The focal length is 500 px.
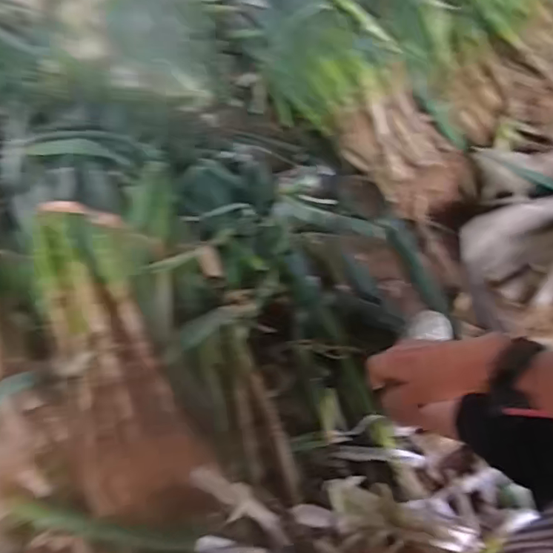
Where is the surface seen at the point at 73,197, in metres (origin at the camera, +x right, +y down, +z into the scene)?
(-0.419, -0.163, 1.032)

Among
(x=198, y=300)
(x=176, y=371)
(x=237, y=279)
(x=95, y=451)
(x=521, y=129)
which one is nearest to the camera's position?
(x=95, y=451)

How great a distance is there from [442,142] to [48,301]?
98.1cm

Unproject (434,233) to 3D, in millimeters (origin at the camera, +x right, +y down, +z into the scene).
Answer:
(383, -103, 1202)

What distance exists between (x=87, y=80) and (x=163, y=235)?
2.368ft

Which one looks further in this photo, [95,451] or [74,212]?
[74,212]

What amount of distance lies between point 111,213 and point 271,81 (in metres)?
0.747

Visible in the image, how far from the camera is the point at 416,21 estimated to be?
4.750 ft

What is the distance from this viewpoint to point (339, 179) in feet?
4.239

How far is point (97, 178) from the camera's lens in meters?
1.039

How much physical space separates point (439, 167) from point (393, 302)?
1.185ft

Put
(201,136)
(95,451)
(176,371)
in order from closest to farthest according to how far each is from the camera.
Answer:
(95,451) → (176,371) → (201,136)

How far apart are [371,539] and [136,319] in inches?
19.99

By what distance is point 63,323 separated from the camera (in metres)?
0.905

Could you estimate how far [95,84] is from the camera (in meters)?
1.464

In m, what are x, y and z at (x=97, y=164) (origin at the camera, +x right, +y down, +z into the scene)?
(-0.384, -0.241, 1.071)

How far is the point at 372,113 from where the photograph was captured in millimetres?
1250

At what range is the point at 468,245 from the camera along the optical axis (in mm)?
1118

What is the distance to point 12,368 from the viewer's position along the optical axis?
856 millimetres

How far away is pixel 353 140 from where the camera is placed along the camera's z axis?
4.203 ft

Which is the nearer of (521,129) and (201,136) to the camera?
(521,129)

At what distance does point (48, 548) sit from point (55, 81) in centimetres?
127.9

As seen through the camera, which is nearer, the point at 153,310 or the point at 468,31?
the point at 153,310
